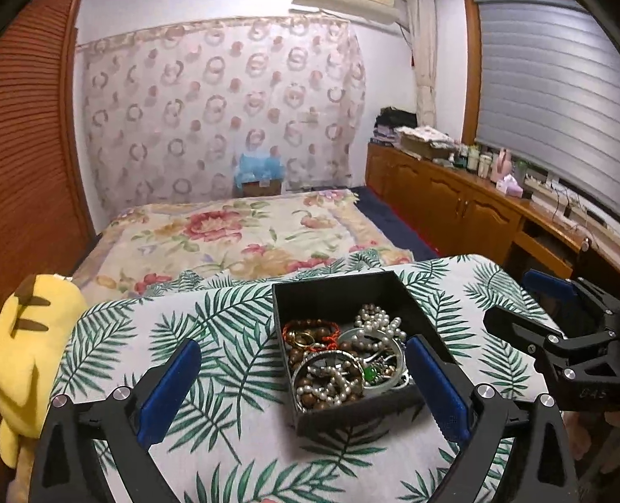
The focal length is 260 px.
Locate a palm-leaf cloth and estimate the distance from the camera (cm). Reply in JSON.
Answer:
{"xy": [221, 441], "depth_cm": 15.0}

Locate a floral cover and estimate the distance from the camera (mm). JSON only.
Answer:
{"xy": [238, 238], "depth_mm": 988}

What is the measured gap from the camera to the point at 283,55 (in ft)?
5.05

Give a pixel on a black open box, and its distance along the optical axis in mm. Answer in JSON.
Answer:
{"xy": [341, 290], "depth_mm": 251}

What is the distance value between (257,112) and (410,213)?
1394 millimetres

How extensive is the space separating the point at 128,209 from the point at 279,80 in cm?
142.9

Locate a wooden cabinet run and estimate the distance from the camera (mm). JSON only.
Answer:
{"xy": [470, 209], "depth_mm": 1251}

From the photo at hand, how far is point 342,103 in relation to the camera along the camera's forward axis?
6.077 ft

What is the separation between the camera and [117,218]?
1032mm

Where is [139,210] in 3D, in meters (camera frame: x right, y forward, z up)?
(-0.891, 1.109, 0.230)

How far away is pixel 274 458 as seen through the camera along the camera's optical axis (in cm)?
14.3

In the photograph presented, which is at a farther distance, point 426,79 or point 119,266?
point 426,79

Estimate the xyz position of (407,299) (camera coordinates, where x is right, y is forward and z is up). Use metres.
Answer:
(0.095, 0.232, -0.046)

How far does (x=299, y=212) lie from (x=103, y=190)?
5.577ft

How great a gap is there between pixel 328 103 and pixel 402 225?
1.31m

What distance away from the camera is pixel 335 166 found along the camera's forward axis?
211.3 cm

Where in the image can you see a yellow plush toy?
(22, 358)

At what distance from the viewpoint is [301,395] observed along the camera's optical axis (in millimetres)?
182

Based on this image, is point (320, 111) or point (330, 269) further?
point (320, 111)

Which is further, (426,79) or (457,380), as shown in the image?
(426,79)

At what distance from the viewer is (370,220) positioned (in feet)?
3.91

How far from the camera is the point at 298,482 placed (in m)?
0.13
